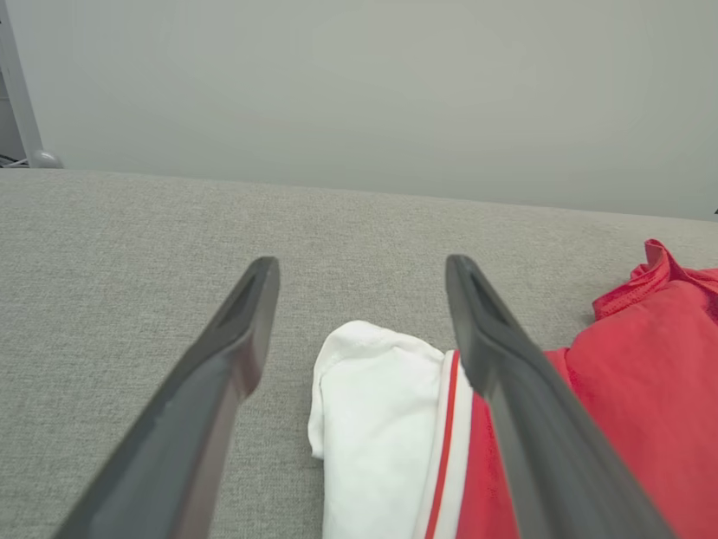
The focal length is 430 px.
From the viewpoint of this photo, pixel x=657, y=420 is 7.7 inches away.
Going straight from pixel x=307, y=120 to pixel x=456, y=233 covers 12.9 inches.
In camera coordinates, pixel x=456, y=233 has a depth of 15.0 inches.
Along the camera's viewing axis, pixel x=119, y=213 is 12.8 inches out.
